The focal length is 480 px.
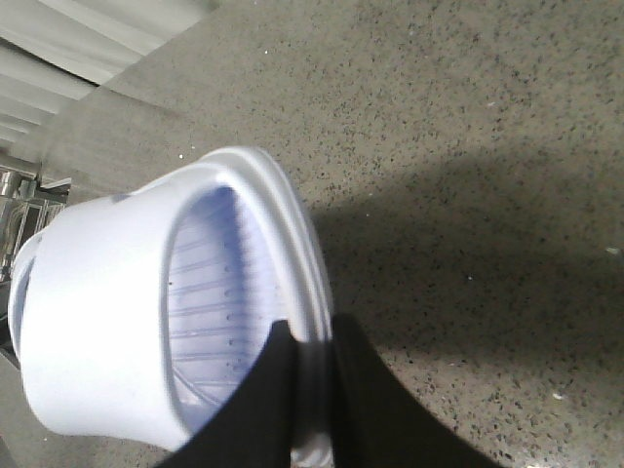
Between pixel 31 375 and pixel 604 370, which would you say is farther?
pixel 604 370

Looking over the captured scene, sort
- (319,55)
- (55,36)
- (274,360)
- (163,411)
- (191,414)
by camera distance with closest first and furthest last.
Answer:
(274,360)
(163,411)
(191,414)
(319,55)
(55,36)

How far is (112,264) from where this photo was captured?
0.130 metres

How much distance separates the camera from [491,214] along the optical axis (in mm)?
252

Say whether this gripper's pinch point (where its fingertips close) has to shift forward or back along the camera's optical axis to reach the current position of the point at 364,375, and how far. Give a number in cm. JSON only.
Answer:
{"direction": "back", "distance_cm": 3.2}

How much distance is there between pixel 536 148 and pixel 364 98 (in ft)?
0.462

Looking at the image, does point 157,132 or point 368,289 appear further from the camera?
point 157,132

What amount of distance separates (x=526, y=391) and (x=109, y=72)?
85.8cm

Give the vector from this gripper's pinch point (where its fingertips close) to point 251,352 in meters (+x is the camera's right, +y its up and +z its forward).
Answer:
(-0.021, -0.008, 0.033)

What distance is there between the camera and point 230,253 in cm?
15.5

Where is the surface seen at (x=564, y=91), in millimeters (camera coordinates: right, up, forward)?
(124, 66, 241)

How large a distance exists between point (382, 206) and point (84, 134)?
2.508 ft

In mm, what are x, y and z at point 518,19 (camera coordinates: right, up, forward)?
(115, 115, 273)

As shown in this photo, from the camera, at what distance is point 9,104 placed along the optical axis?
3.653 ft

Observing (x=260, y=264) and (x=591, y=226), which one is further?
(x=591, y=226)

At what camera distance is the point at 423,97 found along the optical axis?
0.308m

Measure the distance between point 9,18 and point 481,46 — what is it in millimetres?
759

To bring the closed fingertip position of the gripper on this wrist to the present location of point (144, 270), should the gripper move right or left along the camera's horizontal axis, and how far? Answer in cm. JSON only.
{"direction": "left", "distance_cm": 4.4}

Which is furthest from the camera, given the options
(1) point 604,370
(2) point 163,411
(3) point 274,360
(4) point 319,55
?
(4) point 319,55

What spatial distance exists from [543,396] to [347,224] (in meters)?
0.159

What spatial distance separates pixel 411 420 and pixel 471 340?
0.185 metres

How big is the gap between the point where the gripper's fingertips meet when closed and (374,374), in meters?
0.033

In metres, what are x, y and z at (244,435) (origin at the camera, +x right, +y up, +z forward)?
(-0.010, -0.030, 0.069)

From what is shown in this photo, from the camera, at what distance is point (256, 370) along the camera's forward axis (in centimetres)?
9.0

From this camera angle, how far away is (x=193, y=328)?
0.526 ft

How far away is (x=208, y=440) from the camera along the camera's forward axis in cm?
6.8

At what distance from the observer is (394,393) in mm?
79
